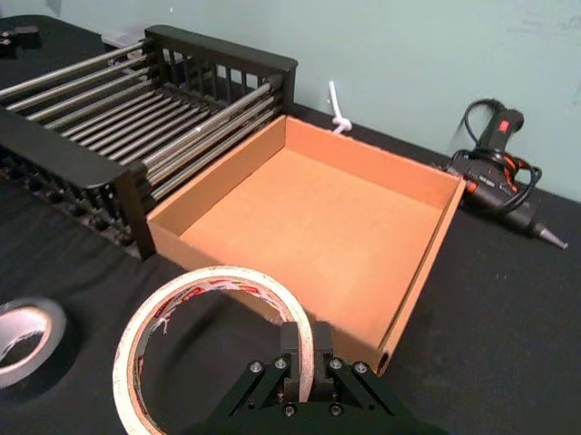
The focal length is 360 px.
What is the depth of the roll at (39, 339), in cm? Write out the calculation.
Physical span ≈ 5.9 cm
Opposite edges: (39, 297), (39, 394)
Apparent span = 394 − 297 = 97 px
Distance = focal length × physical span ÷ apparent span = 360 × 5.9 ÷ 97 = 21.9 cm
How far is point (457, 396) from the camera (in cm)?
22.3
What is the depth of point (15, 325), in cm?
23.0
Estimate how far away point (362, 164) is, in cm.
37.1
